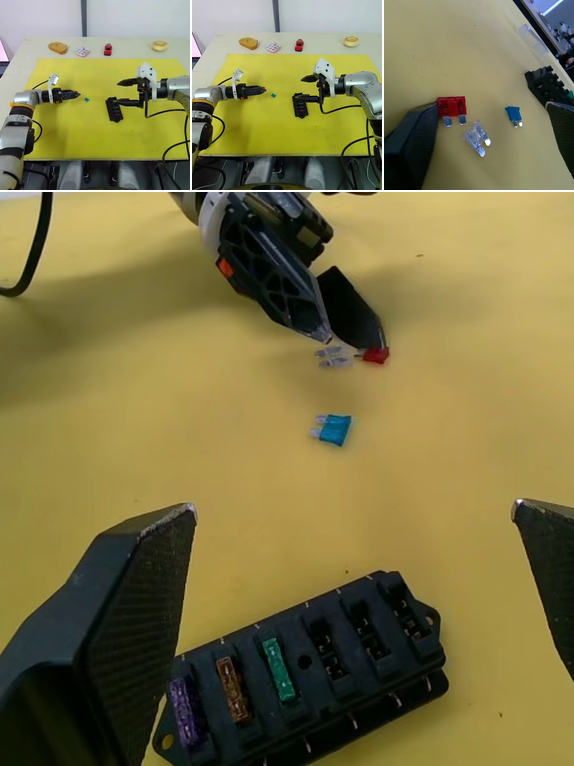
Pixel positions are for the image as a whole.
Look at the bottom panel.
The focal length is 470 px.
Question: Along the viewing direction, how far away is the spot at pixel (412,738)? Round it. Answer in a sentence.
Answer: The depth is 16 cm.

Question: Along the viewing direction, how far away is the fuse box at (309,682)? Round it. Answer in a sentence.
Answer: The depth is 16 cm.

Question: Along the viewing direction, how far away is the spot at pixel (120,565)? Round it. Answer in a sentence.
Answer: The depth is 7 cm.

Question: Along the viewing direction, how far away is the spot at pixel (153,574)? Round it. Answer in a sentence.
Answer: The depth is 8 cm.

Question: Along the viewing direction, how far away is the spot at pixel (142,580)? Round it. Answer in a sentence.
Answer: The depth is 8 cm.

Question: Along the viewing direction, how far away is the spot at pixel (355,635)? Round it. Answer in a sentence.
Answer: The depth is 16 cm.

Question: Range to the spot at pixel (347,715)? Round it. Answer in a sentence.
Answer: The spot at pixel (347,715) sits about 16 cm away.

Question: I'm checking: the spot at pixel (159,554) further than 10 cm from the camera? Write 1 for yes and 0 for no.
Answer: 0

